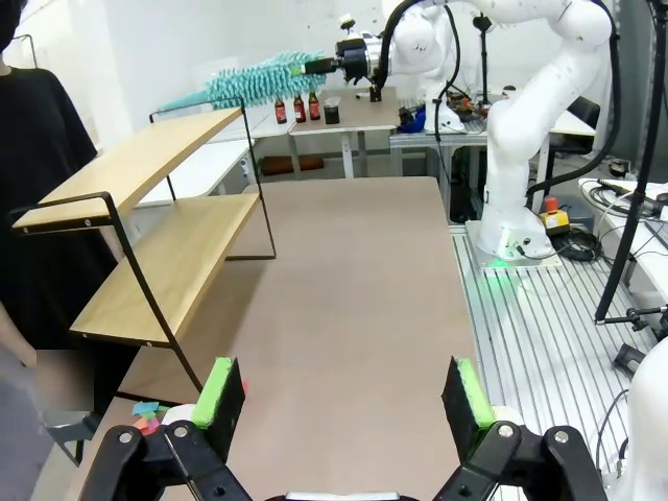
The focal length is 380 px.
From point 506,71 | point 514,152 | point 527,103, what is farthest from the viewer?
point 506,71

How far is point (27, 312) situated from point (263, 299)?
50.1 centimetres

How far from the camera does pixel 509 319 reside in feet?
2.601

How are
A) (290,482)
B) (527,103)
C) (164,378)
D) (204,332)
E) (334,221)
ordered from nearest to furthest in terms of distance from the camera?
(290,482) → (164,378) → (204,332) → (527,103) → (334,221)

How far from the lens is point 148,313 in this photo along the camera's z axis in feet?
1.548

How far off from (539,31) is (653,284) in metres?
3.029

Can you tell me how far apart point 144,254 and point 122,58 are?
1666mm

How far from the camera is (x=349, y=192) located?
3.496 feet

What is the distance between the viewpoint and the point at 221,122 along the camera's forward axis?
22.07 inches

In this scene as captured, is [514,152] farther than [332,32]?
No

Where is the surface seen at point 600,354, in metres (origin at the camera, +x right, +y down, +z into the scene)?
(0.564, 0.209, 0.663)

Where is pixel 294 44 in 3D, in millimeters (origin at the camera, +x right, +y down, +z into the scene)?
(-399, -1925, 3045)

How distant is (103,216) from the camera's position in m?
0.326

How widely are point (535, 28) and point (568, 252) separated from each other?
2.859 m

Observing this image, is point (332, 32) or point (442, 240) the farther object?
point (332, 32)

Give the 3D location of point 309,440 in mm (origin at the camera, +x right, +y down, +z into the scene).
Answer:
(-40, 248, 472)

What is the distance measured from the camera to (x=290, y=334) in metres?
0.643

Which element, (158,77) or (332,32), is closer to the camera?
(158,77)

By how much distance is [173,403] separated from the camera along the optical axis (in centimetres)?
53.4

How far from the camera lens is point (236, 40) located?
2.974m

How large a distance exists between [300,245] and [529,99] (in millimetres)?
623

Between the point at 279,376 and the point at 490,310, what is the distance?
1.686 ft

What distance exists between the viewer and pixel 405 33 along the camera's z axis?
713mm
